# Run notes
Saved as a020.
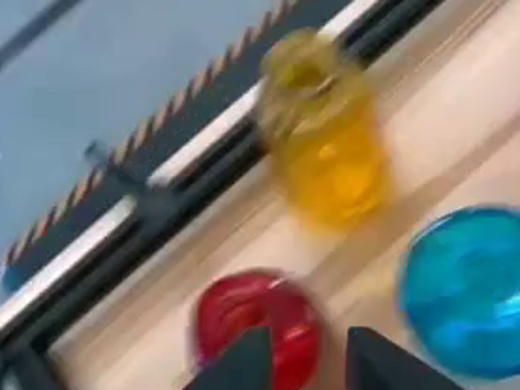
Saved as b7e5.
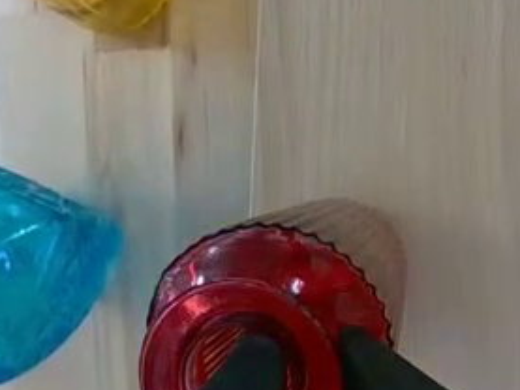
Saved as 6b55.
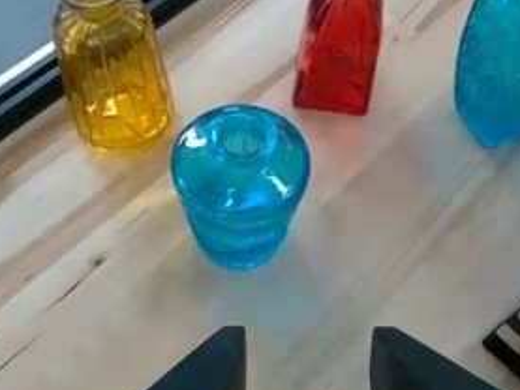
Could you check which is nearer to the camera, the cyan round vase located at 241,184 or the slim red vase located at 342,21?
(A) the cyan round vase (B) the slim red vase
(A) the cyan round vase

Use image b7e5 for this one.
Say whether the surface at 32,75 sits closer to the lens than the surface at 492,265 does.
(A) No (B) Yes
(A) No

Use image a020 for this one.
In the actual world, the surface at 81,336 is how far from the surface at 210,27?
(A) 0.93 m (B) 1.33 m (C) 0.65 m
(B) 1.33 m

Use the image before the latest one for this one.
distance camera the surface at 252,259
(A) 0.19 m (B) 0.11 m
(B) 0.11 m

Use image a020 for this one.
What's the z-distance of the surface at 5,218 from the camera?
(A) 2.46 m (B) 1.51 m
(B) 1.51 m

